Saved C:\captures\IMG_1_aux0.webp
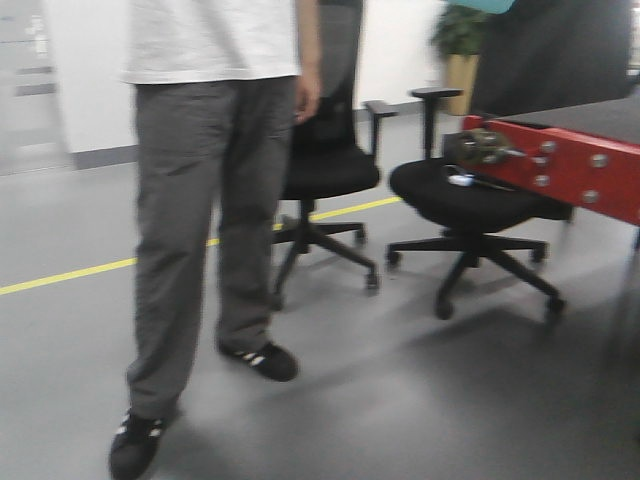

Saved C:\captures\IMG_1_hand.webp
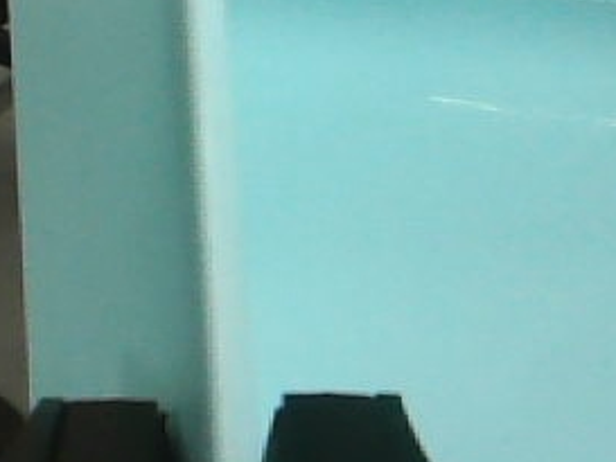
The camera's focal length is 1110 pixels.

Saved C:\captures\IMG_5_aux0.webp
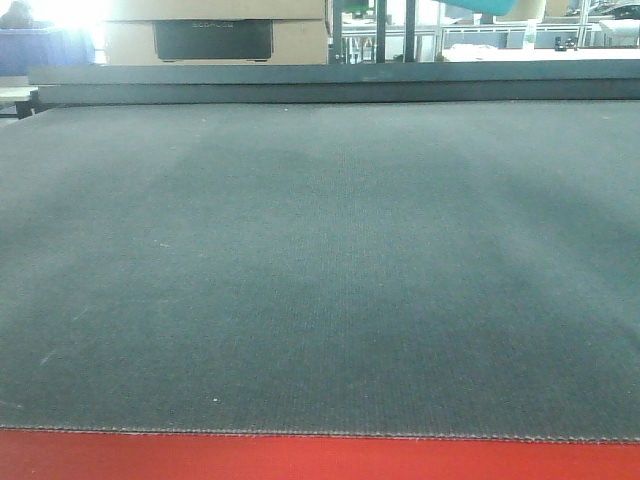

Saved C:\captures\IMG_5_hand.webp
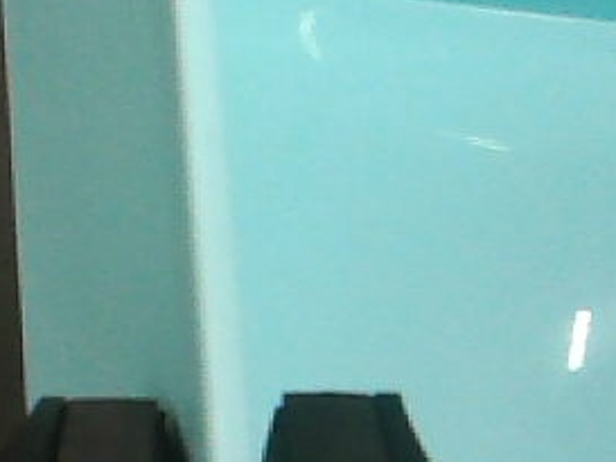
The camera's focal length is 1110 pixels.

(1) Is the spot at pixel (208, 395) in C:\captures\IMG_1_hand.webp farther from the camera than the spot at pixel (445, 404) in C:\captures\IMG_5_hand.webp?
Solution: no
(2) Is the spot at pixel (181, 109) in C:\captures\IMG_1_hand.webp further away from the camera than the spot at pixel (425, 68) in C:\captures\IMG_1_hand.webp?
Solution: no
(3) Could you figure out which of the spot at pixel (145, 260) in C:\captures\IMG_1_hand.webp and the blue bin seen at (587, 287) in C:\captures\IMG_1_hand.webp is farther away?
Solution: the blue bin seen at (587, 287) in C:\captures\IMG_1_hand.webp
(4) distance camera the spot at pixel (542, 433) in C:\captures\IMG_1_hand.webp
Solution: about 22.9 cm
